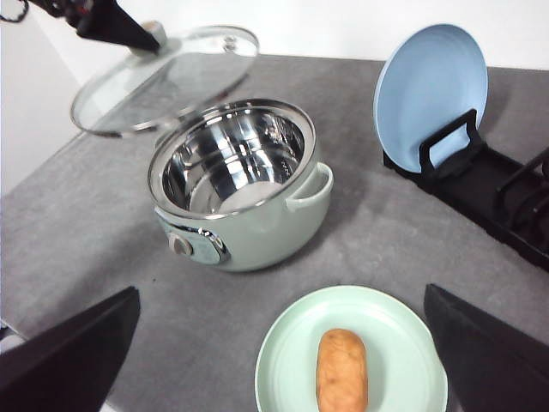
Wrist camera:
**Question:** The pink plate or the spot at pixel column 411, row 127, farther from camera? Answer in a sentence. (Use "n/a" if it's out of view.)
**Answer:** n/a

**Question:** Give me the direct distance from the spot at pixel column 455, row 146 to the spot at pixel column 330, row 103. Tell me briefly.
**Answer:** Close to 279mm.

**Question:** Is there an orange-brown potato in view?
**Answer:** yes

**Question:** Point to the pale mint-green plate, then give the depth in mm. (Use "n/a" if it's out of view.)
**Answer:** column 287, row 355, 453mm

